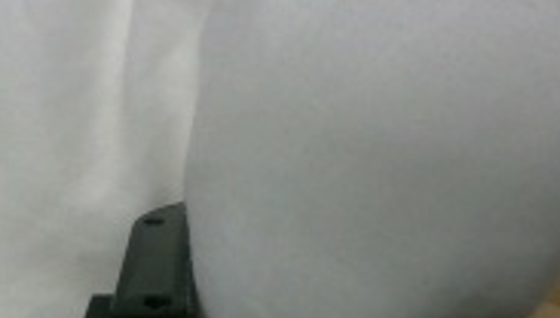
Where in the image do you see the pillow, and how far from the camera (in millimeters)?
(347, 267), 73 millimeters

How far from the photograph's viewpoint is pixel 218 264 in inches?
3.22

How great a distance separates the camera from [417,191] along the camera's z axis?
0.229 ft

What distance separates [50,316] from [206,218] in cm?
5.2

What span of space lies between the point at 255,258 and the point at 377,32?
0.094ft

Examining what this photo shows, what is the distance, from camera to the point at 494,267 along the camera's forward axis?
0.229 ft

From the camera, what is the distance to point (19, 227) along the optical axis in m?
0.119

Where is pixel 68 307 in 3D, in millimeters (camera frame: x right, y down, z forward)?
(-40, 28, 121)

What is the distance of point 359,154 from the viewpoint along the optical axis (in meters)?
0.073

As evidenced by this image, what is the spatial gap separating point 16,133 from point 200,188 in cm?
4.9

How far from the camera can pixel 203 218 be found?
85 millimetres

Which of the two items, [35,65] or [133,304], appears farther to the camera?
[35,65]

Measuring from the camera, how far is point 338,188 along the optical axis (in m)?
0.074

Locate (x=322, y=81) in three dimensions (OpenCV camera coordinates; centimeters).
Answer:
(0.4, -0.8, 7.6)

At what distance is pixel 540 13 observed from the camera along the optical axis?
0.224ft

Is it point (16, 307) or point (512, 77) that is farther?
point (16, 307)

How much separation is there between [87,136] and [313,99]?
0.179 feet
